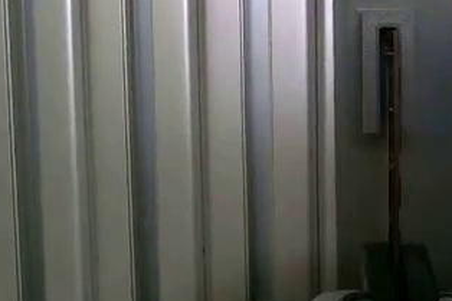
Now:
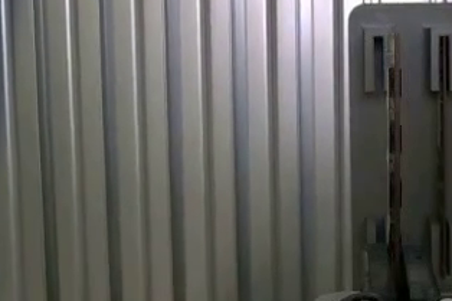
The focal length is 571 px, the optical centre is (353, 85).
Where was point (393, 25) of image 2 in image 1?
[415, 7]
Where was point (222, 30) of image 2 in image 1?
[109, 18]
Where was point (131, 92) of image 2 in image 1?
out of view
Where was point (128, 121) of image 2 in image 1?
out of view
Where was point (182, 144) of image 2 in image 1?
[41, 218]
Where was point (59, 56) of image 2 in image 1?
out of view
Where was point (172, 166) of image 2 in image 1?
[24, 256]
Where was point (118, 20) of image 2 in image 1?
out of view
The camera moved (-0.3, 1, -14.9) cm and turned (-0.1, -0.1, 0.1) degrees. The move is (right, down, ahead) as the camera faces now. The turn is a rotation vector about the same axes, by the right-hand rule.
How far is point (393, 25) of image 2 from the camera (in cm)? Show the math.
Match in image 1: (415, 7)
Lens distortion: small
Without the rotation = (415, 7) rotated by (0.1, 0.1, -0.1) degrees = (416, 6)
Parallax in x = 416 − 393 = 23 px
Pixels from centre = 416 − 353 = 63 px
Depth = (focal length × move right − pixels from centre × move ahead) / parallax = (571 × (-0.3) − 63 × (-14.9)) / 23 = (-171.3 − (-938.7)) / 23 = 767.4 / 23 = 33.4 cm
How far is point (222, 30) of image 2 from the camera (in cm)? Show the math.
Match in image 1: (109, 18)
Lens distortion: small
Without the rotation = (109, 18) rotated by (0.1, 0.1, -0.1) degrees = (110, 17)
Parallax in x = 110 − 222 = -112 px
Pixels from centre = 110 − 353 = -243 px
Depth = (focal length × move right − pixels from centre × move ahead) / parallax = (571 × (-0.3) − (-243) × (-14.9)) / (-112) = (-171.3 − 3620.7) / (-112) = -3792 / (-112) = 33.9 cm
